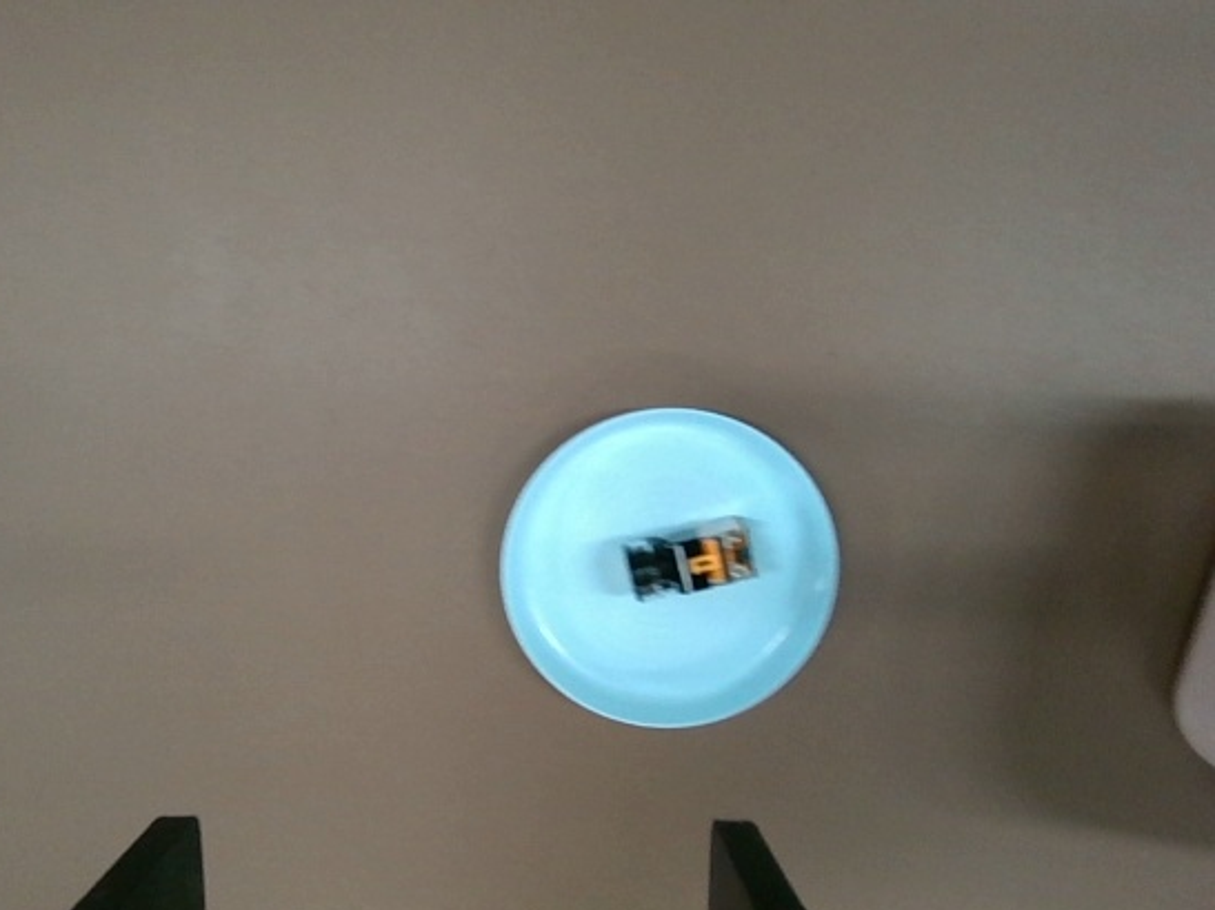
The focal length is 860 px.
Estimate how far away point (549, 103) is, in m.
0.453
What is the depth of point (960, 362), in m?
0.465
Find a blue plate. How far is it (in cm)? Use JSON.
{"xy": [669, 660], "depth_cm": 50.7}
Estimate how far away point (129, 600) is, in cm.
53.3
